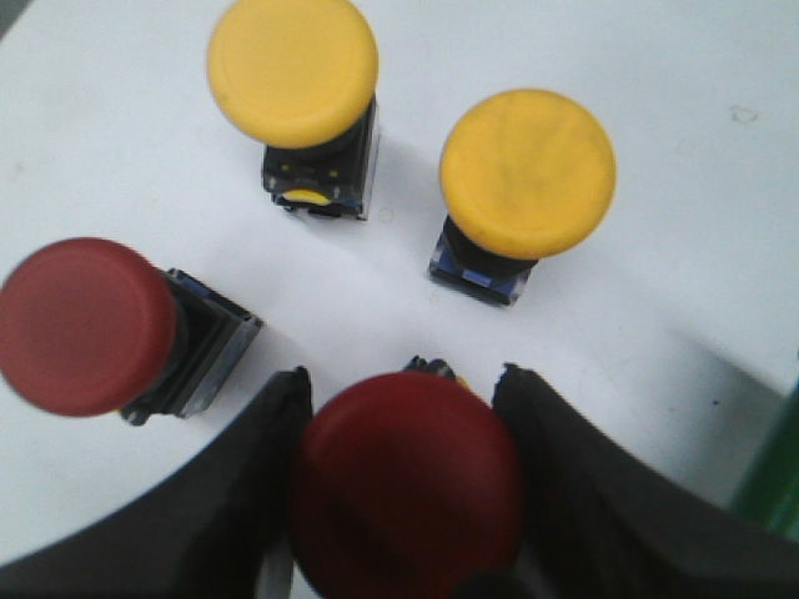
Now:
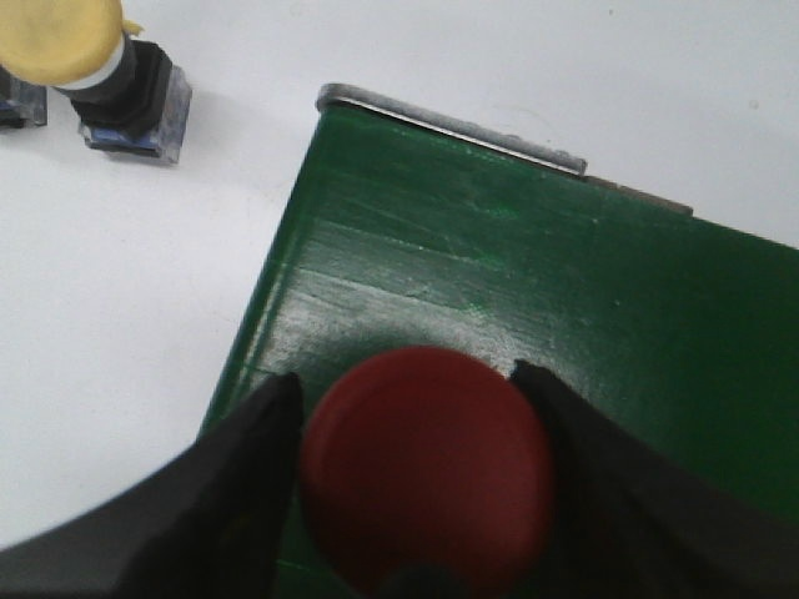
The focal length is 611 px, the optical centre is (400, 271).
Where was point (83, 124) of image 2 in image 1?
[436, 249]
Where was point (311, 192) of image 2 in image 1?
out of view
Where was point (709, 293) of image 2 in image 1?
out of view
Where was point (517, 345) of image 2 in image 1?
out of view
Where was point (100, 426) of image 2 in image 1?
out of view
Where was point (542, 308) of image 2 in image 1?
out of view
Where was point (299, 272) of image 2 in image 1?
out of view
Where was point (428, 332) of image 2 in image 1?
out of view
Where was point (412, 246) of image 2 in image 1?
out of view
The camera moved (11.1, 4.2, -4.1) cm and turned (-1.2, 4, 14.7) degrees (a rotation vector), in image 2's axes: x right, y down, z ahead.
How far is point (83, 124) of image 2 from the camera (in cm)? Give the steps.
In image 1: (436, 249)
Lens distortion: small
Without the rotation = (436, 249) rotated by (1.2, -4, -14.7) degrees = (385, 233)
Shift in x = 385 - 83 = 302 px
Pixels from centre = 385 - 400 = -15 px
Depth = (focal length × move right - pixels from centre × move ahead) / shift = (611 × 11.1 - (-15) × (-4.1)) / 302 = (6782.1 - 61.5) / 302 = 6720.6 / 302 = 22.3 cm
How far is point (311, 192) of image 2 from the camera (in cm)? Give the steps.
In image 1: out of view, so can't triangulate
Depth by eye ≈ 17.4 cm
